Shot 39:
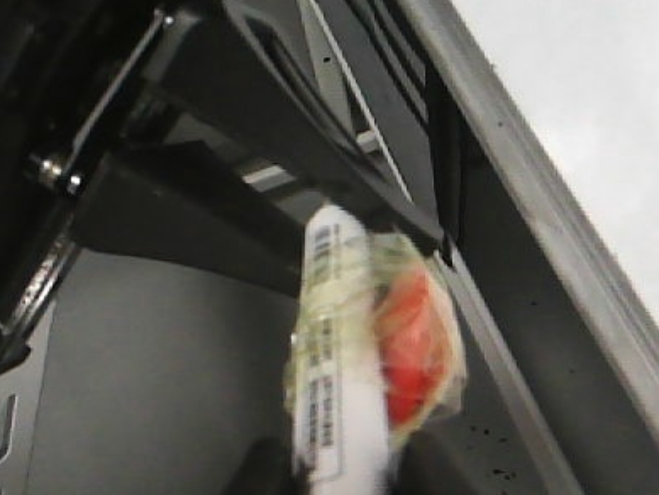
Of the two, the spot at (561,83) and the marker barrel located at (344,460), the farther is the spot at (561,83).
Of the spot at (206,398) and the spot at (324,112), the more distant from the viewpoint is the spot at (206,398).
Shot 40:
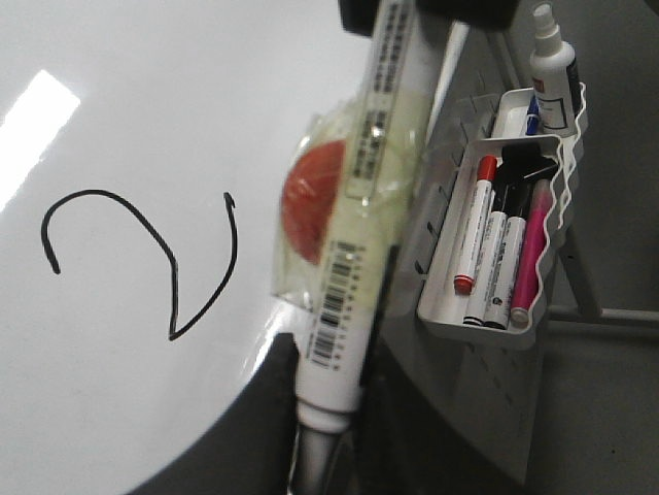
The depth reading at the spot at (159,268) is 23.6 centimetres.
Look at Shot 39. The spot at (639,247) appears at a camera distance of 26.8 centimetres.
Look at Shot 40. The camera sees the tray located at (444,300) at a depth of 40.8 centimetres.
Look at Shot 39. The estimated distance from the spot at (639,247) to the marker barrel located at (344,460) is 18.7 centimetres.
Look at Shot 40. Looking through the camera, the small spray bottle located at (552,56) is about 46.5 centimetres away.
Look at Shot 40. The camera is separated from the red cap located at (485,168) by 46.9 centimetres.
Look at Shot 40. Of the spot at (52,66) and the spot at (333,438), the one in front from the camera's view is the spot at (333,438).
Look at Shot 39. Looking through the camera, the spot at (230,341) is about 127.6 centimetres away.
